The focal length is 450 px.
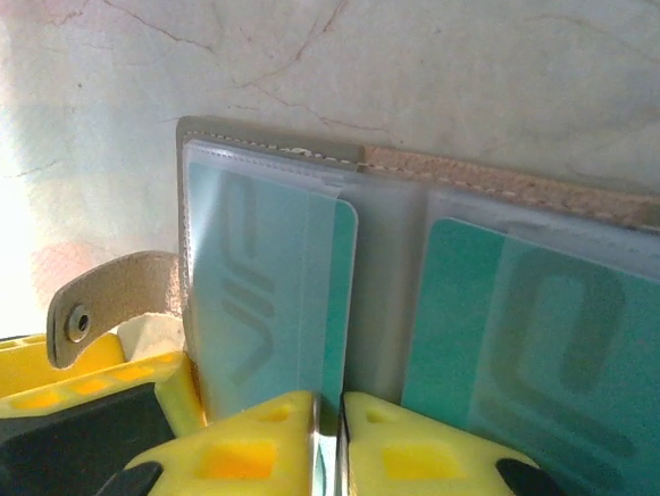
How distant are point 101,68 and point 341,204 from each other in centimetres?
10.4

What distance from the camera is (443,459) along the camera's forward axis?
0.07m

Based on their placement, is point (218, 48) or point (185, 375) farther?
point (185, 375)

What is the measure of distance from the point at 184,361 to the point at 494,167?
0.11 meters

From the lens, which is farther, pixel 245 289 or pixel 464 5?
pixel 245 289

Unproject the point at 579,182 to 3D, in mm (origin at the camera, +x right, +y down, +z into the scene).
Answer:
(35, -9, 62)

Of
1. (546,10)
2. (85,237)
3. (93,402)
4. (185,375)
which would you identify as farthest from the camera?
(85,237)

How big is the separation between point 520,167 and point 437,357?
3.5 centimetres

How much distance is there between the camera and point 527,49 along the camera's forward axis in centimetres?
6.3

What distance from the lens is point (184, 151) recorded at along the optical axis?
0.12 meters

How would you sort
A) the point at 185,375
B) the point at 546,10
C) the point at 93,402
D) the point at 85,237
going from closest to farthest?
the point at 546,10 → the point at 93,402 → the point at 185,375 → the point at 85,237

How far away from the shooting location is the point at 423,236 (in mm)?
79

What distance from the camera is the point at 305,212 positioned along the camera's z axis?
0.09 meters

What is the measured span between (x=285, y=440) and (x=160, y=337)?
101 mm

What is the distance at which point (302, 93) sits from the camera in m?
0.09

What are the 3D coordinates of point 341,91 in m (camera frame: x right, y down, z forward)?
(0.002, -0.029, 0.084)

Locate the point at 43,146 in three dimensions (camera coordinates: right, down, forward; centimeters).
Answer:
(-12.3, -4.4, 18.7)

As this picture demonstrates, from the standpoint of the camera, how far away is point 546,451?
0.228ft

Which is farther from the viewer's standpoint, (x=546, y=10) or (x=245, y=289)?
(x=245, y=289)

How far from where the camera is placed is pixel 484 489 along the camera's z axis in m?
0.06

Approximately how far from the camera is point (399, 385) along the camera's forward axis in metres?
0.09

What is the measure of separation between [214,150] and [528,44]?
2.99 inches

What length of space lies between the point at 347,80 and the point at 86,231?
141 millimetres
